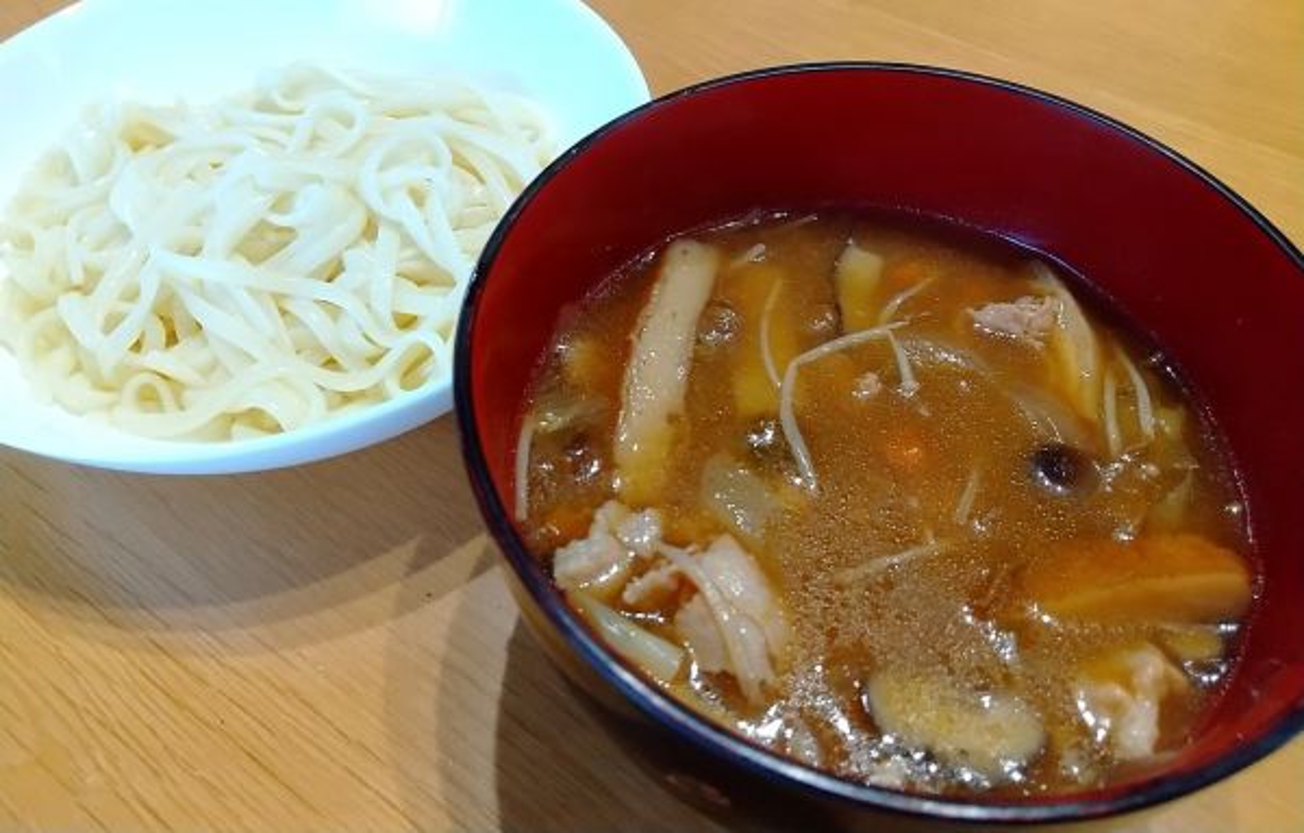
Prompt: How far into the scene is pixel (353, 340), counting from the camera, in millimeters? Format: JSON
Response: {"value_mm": 318}

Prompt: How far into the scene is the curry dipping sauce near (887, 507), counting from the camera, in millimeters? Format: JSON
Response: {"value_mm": 253}

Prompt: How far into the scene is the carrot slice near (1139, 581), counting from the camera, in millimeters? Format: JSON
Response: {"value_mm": 242}

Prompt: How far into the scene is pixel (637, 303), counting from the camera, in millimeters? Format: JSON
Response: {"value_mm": 277}

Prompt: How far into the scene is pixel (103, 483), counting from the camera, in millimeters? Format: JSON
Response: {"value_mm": 295}

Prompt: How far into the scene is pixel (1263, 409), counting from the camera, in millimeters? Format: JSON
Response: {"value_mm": 256}

